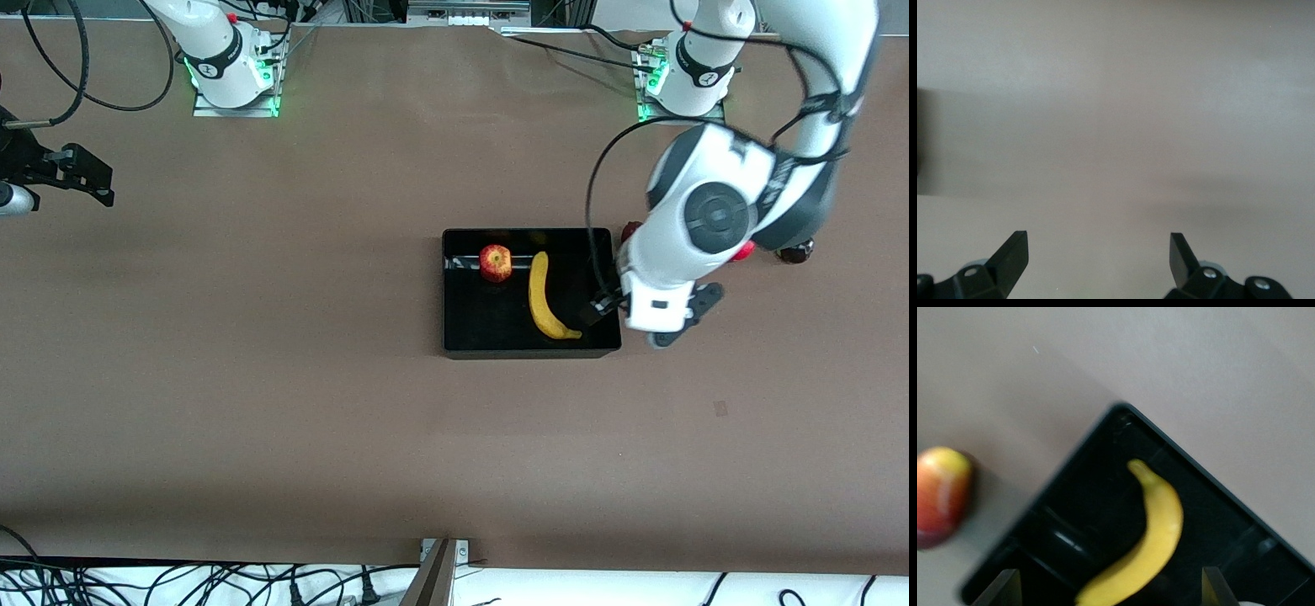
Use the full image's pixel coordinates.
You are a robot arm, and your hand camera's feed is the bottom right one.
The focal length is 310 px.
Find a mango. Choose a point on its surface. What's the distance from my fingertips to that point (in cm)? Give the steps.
Where the fingertips would meet: at (1113, 574), depth ≈ 16.4 cm
Mango: at (933, 495), depth ≈ 31.9 cm
Ahead = object depth − fingertip depth = 31.9 − 16.4 = 15.5 cm
Right of the fingertips ≈ -19.8 cm
Down from the fingertips ≈ -2.3 cm
Distance = √(ahead² + right² + down²) = √(15.5² + (-19.8)² + (-2.3)²) = 25.3 cm
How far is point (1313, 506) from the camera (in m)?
0.355
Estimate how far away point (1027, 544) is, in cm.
38.2
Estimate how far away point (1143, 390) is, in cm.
33.3
